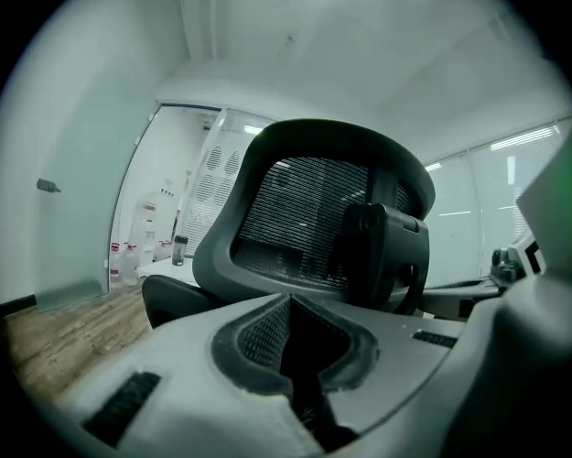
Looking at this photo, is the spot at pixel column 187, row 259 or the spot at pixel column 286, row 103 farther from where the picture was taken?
the spot at pixel column 286, row 103
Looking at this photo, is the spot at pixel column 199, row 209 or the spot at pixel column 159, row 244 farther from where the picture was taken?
the spot at pixel column 159, row 244
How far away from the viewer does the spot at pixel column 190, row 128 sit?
roughly 2.20 m
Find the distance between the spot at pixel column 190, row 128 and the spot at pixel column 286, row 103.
roughly 2.24 m
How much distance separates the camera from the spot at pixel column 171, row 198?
roughly 2.36 m
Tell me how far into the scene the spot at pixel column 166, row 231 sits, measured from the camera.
roughly 2.38 m
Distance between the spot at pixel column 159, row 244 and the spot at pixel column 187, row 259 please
roughly 1.96 m
